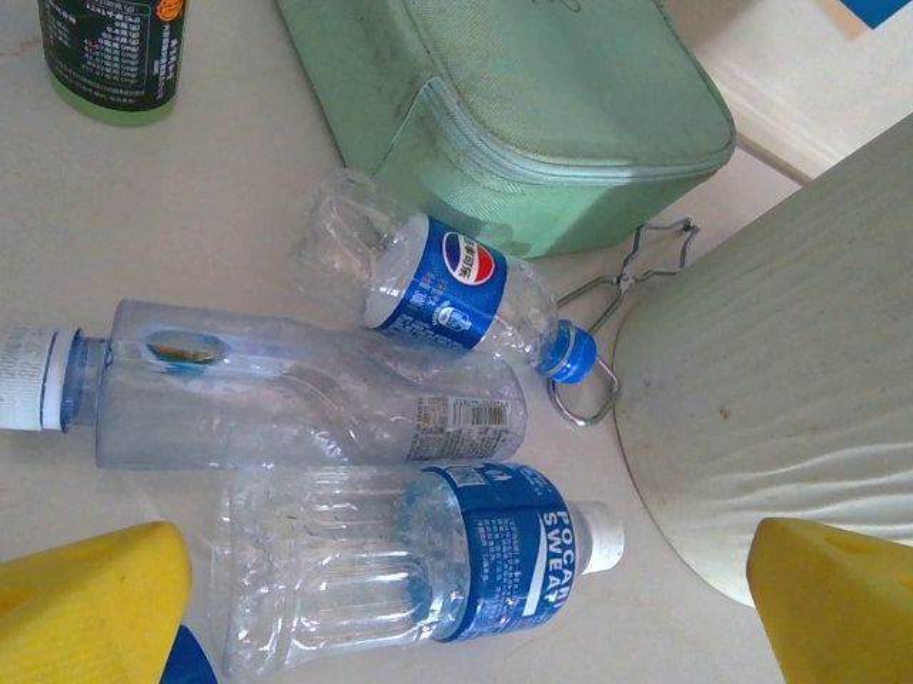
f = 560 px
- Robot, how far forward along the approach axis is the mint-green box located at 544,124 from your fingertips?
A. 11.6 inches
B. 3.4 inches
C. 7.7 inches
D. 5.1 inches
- C
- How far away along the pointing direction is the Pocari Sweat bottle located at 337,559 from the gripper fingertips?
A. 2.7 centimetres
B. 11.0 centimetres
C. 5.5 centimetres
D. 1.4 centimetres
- C
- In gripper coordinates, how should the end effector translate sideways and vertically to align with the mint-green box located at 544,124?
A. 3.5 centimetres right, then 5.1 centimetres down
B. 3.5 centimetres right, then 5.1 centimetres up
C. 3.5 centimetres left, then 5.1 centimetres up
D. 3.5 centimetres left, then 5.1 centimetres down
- B
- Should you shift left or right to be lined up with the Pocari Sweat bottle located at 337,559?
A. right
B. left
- B
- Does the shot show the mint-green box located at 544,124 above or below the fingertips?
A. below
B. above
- B
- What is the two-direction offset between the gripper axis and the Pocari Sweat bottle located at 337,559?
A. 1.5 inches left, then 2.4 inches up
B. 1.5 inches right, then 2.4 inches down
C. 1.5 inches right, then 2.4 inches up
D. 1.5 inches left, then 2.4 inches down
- D
